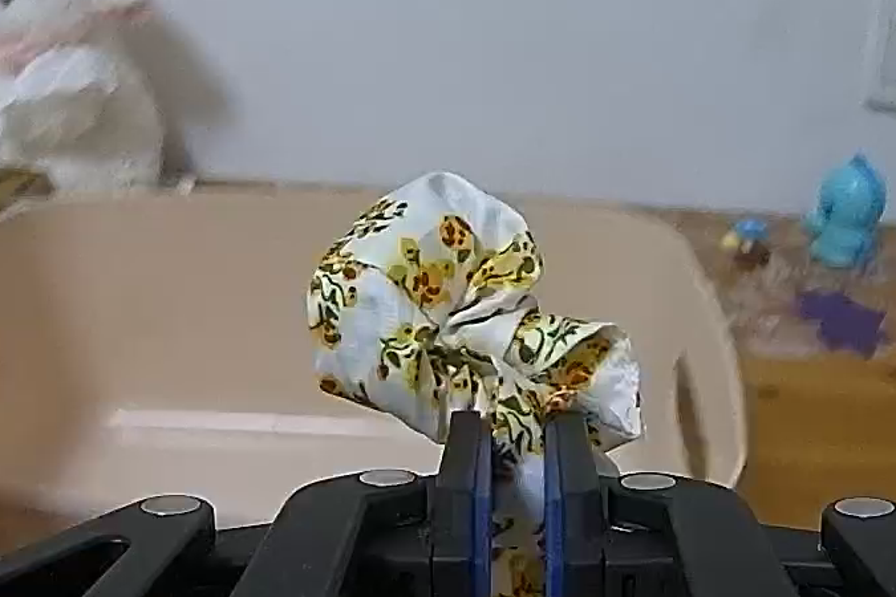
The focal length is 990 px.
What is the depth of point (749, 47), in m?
0.664
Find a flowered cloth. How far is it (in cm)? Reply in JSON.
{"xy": [425, 316], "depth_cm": 14.9}
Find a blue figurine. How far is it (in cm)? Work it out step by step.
Pixel: (852, 195)
Endpoints: (832, 267), (859, 152)
Size in pixels = √((859 − 832)² + (267 − 152)²) = 118 px
Real size ≈ 7.8 cm
Depth = focal length × real size / size in pixels = 990 × 7.8 / 118 = 65.4 cm
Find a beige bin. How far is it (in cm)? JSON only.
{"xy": [144, 333], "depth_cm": 43.8}
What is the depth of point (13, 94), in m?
0.567
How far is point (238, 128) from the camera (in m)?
0.722
